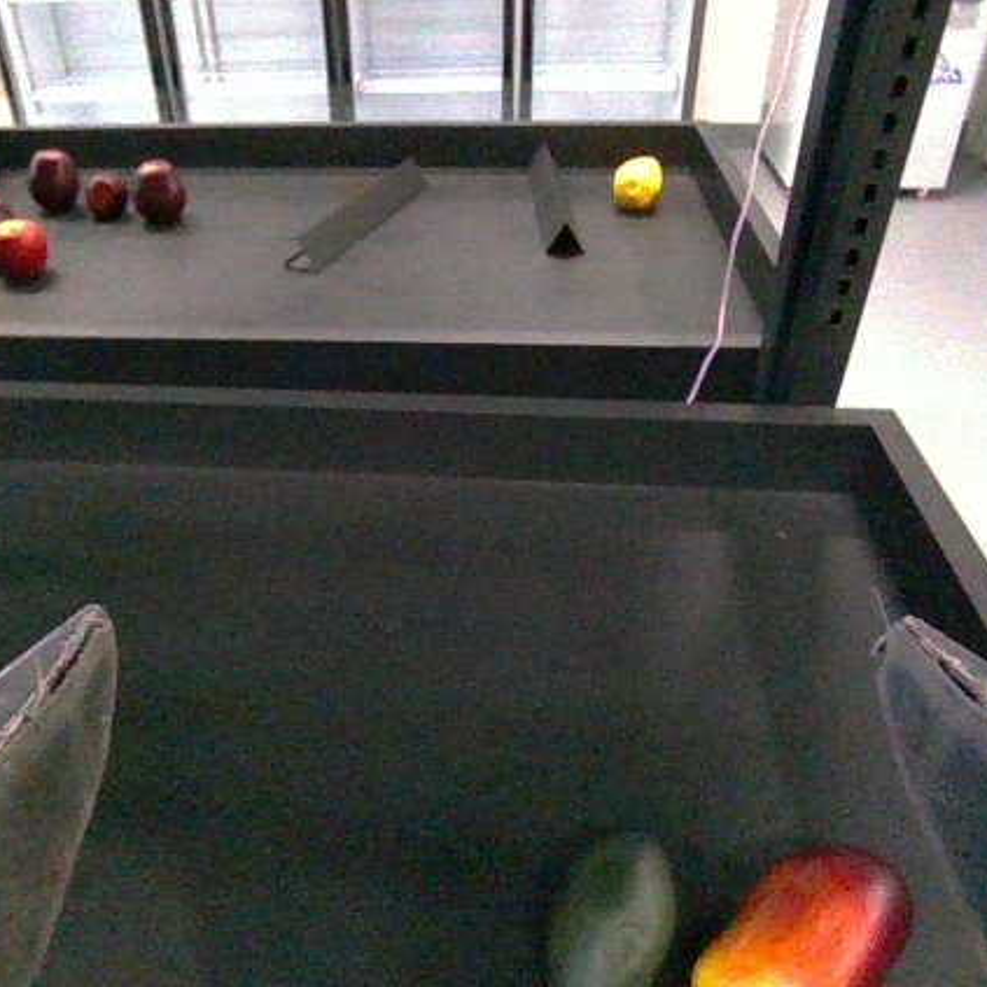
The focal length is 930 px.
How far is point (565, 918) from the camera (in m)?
0.445
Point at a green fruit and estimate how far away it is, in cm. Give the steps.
Position in the image: (612, 920)
Opposite edges: (551, 910), (677, 910)
Apparent span = 677 - 551 = 126 px
Physical span ≈ 6.0 cm
Depth = focal length · physical span / apparent span = 930 · 6.0 / 126 = 44.3 cm
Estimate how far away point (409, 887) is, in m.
0.494
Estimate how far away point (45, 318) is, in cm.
108.6
